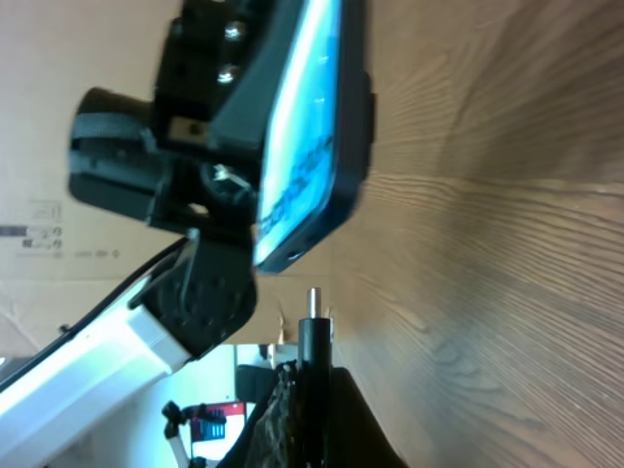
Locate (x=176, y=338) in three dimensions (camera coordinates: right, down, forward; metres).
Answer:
(-0.087, 0.067, 0.274)

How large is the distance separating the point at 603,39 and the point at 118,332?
340 mm

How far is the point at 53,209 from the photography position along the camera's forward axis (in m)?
0.816

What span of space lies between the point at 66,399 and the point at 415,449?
15.13 inches

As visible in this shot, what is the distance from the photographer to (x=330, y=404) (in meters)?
0.074

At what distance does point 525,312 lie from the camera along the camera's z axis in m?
0.300

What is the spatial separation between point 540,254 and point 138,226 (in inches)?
29.89

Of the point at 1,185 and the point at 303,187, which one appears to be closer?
the point at 303,187

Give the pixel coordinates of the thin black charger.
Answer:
(312, 303)

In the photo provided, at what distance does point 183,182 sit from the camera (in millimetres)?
261

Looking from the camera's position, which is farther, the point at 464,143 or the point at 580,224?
the point at 464,143

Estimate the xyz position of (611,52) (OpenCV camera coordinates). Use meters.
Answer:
(0.166, -0.100, 0.225)

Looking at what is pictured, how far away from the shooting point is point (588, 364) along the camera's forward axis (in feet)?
0.806

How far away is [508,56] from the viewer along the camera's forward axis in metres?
0.312

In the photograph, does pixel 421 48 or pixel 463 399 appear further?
pixel 421 48

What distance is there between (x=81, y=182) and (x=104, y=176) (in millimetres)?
18

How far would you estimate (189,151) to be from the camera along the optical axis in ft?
0.627

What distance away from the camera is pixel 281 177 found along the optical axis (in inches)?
4.79
